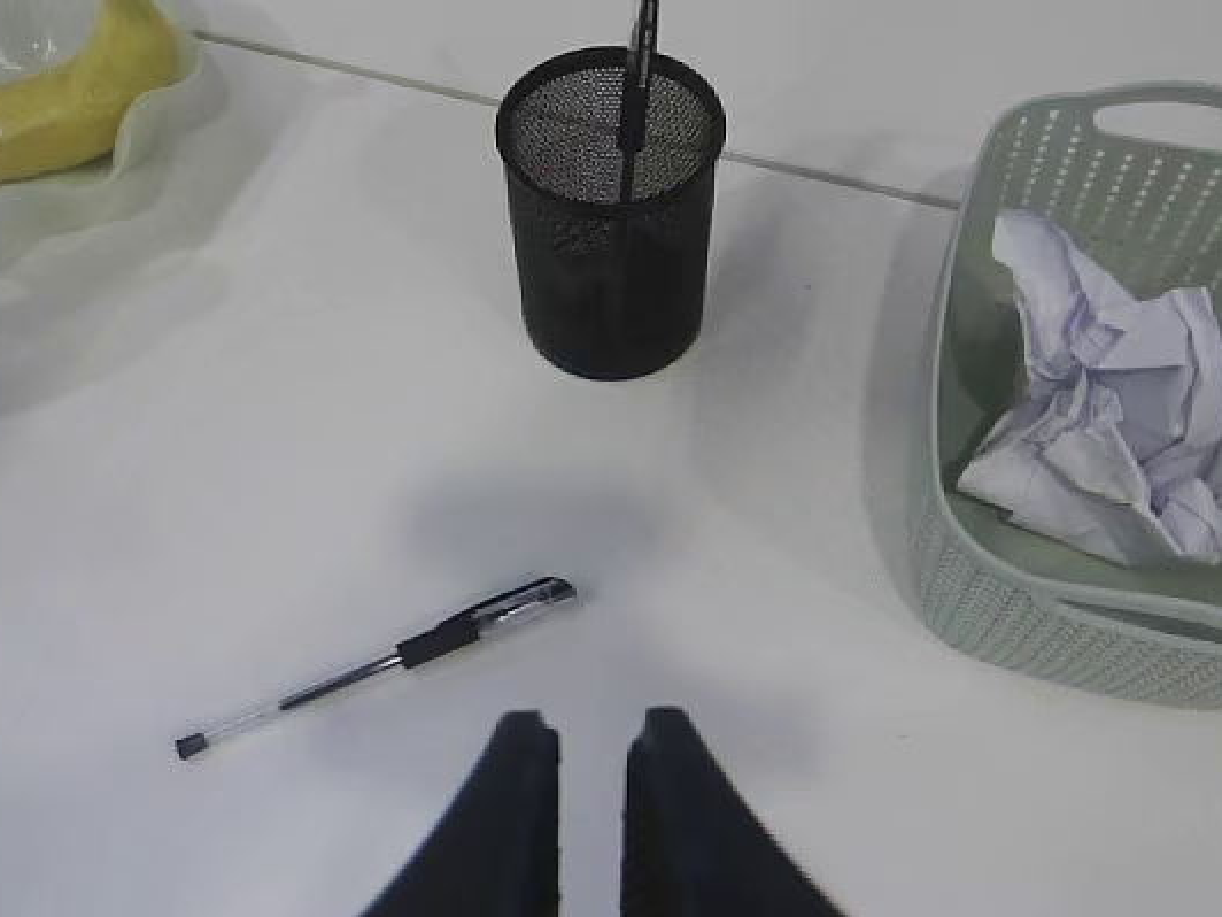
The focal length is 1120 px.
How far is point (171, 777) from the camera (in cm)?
39.9
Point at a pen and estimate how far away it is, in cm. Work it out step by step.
Location: (527, 603)
Opposite edges: (178, 749), (570, 584)
Apparent size = √((570 - 178)² + (749 - 584)²) = 425 px
Physical size ≈ 15.1 cm
Distance from the camera = focal length · physical size / apparent size = 1120 · 15.1 / 425 = 39.8 cm
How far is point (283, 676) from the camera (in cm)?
41.5
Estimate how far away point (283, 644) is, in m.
0.42
